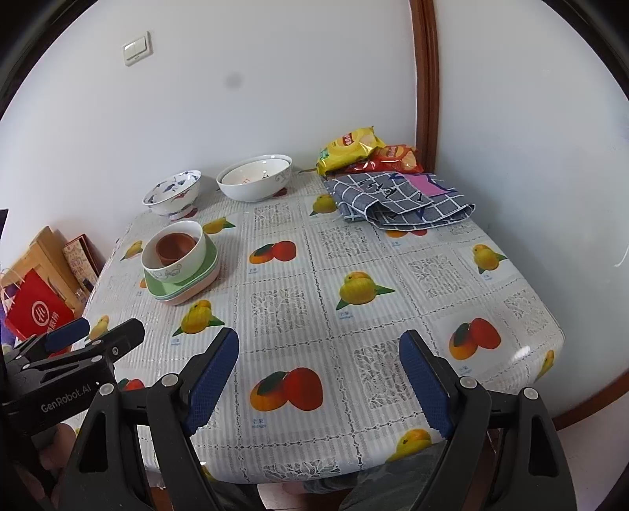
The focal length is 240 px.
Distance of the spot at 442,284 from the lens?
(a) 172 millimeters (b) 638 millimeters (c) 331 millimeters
(c) 331 millimeters
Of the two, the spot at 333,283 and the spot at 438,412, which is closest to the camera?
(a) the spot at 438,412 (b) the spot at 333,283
(a) the spot at 438,412
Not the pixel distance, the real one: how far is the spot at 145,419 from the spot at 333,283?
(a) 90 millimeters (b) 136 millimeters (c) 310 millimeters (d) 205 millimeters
(c) 310 millimeters
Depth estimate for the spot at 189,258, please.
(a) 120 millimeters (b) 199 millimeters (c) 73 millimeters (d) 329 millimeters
(d) 329 millimeters
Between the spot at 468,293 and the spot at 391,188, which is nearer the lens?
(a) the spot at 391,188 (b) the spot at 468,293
(b) the spot at 468,293
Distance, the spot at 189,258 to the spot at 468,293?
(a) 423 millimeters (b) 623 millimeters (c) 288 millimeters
(a) 423 millimeters
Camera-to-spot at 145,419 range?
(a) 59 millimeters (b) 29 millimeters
(a) 59 millimeters
